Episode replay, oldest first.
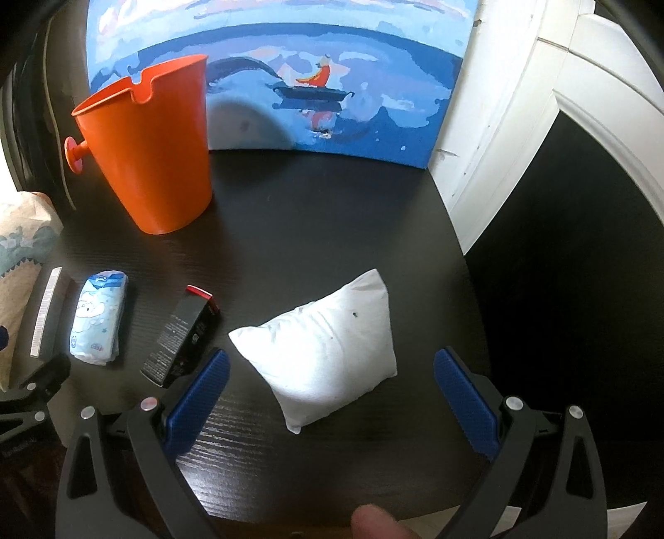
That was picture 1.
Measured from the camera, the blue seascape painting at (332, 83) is 22.1 centimeters away.
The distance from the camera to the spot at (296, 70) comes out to 20.6 centimeters.
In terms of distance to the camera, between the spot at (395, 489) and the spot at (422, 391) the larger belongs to the spot at (422, 391).
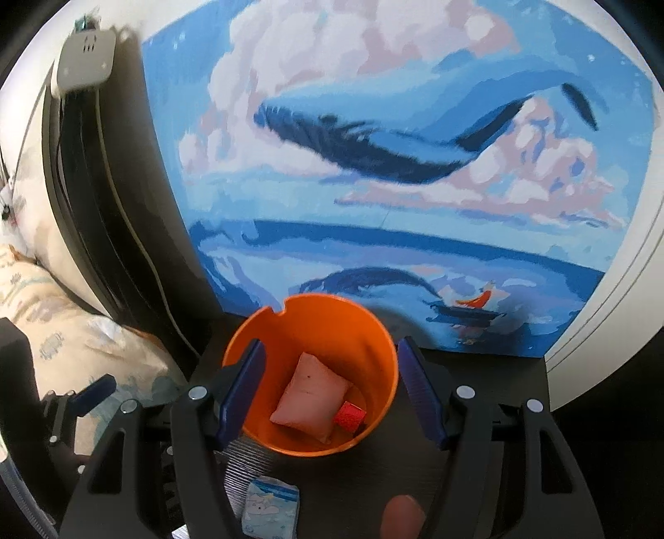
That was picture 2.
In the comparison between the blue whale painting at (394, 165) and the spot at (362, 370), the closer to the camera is the blue whale painting at (394, 165).
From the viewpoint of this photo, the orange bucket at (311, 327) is 22.5 centimeters away.
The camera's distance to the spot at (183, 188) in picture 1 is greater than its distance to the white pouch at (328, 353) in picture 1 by 6.5 centimeters.
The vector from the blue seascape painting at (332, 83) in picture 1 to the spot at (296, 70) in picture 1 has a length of 4.3 centimeters.
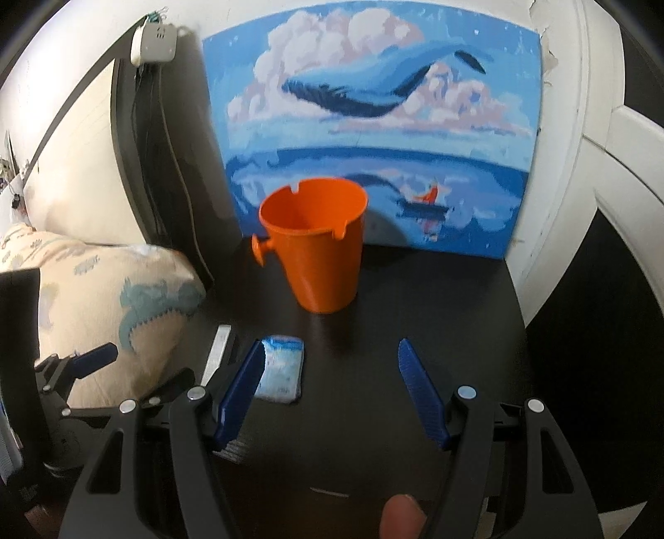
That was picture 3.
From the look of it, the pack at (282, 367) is 28.6 centimeters from the camera.
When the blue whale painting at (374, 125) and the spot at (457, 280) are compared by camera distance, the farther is the spot at (457, 280).
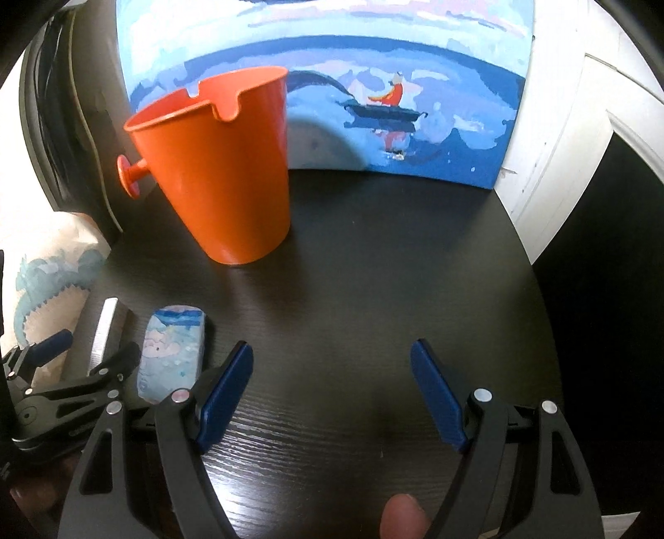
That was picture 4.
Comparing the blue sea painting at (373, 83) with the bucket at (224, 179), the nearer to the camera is the bucket.
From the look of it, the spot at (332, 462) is 13.3 centimeters from the camera.
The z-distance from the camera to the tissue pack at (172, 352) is 16.1 centimeters.
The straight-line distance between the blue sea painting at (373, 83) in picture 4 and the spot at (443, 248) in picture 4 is 18.5 centimeters.
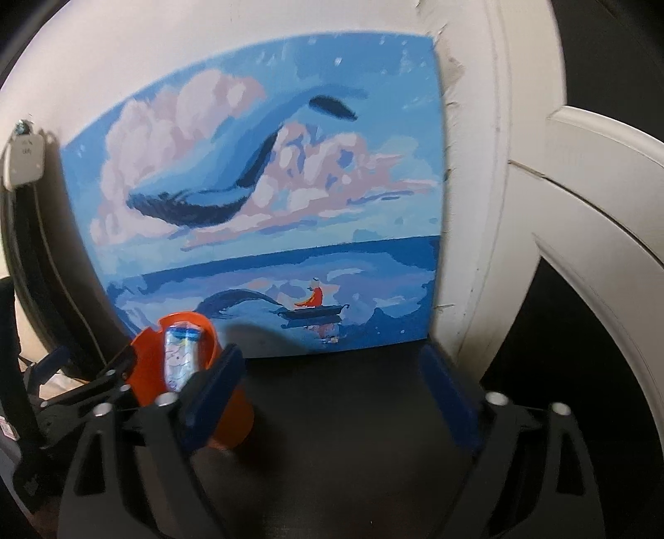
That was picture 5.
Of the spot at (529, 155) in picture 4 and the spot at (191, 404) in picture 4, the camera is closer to the spot at (191, 404) in picture 4.
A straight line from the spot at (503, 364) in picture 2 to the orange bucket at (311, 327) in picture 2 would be 26.5 centimeters long.
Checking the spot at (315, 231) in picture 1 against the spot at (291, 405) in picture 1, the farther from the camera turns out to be the spot at (315, 231) in picture 1.
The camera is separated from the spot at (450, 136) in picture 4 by 23.8 centimeters.
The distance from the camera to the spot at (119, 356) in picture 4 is 11.9 centimeters.
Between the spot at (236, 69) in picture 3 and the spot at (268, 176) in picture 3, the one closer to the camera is the spot at (236, 69) in picture 3.
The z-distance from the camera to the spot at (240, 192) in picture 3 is 41.7 centimeters.
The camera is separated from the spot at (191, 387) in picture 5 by 7.6 centimeters.
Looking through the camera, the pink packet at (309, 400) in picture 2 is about 22.4 centimeters away.
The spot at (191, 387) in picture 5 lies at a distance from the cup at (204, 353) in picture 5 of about 19.2 centimeters.
